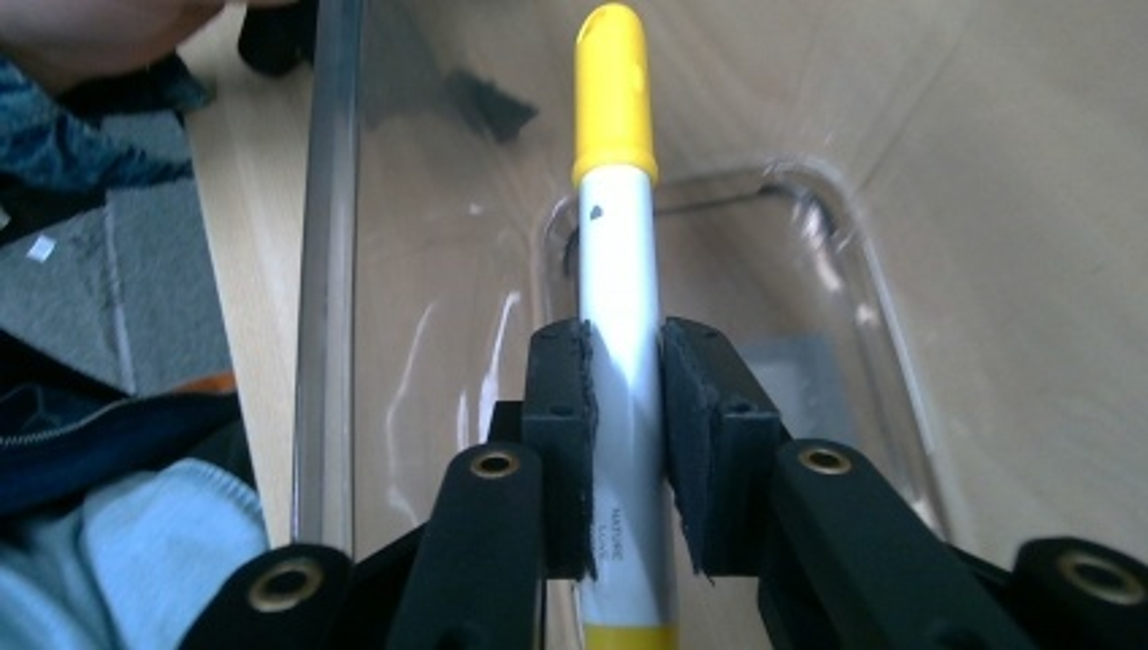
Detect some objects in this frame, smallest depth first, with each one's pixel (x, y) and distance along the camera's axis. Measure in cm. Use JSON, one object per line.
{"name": "black object", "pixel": [837, 553], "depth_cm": 6.9}
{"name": "clear plastic container", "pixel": [921, 226], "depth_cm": 21.8}

